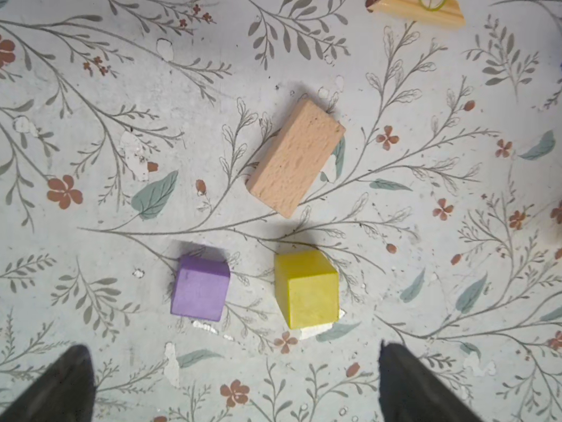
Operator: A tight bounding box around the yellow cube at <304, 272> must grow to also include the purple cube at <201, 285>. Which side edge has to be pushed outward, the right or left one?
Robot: Left
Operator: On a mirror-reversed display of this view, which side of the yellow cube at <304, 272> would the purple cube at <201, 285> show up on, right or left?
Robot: Right
